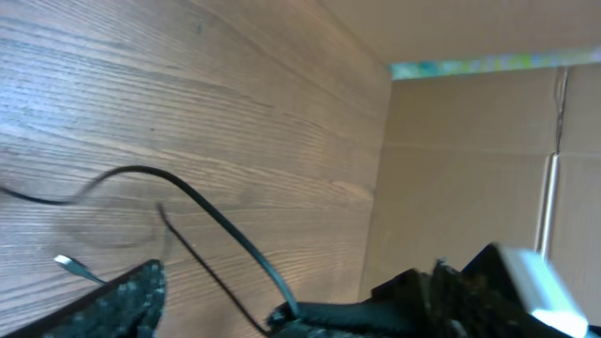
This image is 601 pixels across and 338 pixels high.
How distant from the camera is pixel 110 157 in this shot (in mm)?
379

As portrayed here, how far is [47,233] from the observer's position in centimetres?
33.8

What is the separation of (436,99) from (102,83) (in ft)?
2.74

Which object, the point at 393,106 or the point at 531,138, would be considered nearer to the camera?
the point at 531,138

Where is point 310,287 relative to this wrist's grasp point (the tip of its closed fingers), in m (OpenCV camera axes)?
(0.023, 0.258, 0.657)

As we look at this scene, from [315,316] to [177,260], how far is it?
0.38 meters

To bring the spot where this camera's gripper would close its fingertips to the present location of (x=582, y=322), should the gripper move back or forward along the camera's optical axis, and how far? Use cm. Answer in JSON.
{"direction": "forward", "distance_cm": 2.6}

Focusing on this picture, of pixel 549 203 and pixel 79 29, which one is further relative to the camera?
pixel 549 203

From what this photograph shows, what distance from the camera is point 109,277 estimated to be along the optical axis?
39.3 cm

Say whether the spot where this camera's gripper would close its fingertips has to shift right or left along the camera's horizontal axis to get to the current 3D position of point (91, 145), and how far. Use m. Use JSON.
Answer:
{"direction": "left", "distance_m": 0.251}

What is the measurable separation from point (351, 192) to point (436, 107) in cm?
35.7

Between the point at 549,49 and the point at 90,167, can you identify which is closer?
the point at 90,167

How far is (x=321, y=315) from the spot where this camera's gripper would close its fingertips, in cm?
7.1

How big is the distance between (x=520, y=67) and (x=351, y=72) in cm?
43.4

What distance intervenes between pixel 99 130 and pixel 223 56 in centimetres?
22.0

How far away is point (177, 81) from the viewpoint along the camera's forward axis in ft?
1.43

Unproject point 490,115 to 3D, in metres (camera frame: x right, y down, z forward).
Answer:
(0.502, -0.145, 0.804)

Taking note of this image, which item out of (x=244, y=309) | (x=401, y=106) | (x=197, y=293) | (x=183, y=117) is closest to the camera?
(x=183, y=117)

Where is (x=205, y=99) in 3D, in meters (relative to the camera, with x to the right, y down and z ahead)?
(-0.150, -0.110, 0.474)

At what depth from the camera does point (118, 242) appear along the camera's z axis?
39.7 centimetres

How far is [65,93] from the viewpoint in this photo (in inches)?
13.29

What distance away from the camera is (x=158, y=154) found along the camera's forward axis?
42.6 cm

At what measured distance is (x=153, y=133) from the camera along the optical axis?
418mm

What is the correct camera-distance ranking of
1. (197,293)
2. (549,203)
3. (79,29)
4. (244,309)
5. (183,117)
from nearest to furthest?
(79,29) < (183,117) < (197,293) < (244,309) < (549,203)

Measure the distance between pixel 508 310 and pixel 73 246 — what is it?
1.430ft

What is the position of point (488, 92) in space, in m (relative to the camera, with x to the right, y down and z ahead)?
(0.504, -0.208, 0.815)

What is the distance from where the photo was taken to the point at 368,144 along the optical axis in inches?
35.63
